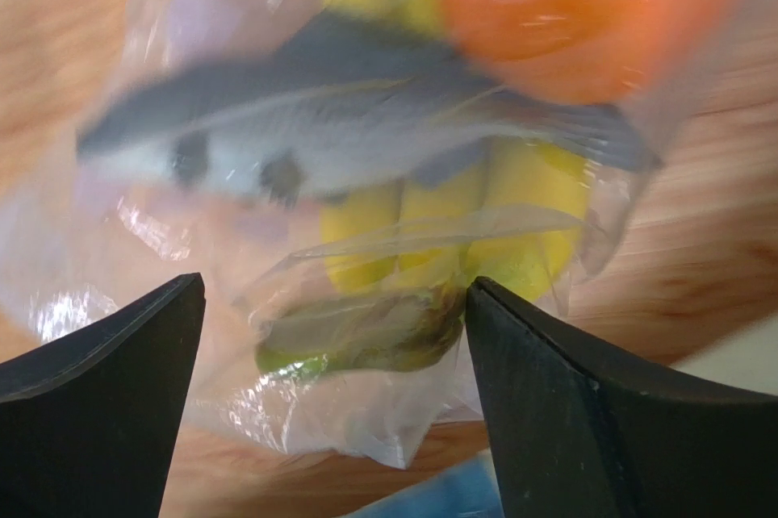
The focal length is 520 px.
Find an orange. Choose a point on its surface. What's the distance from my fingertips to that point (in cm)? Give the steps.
Where the fingertips would meet: pixel (328, 285), depth ≈ 14.9 cm
Orange: pixel (580, 14), depth ≈ 20.9 cm
Forward = object depth - fingertip depth = 20.9 - 14.9 = 6.0 cm
Right of the fingertips ≈ 10.2 cm
Down from the fingertips ≈ -10.2 cm
Straight-line distance = √(forward² + right² + down²) = √(6.0² + 10.2² + (-10.2)²) = 15.6 cm
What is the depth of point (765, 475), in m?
0.049
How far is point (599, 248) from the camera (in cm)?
23.4
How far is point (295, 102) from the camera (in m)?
0.251
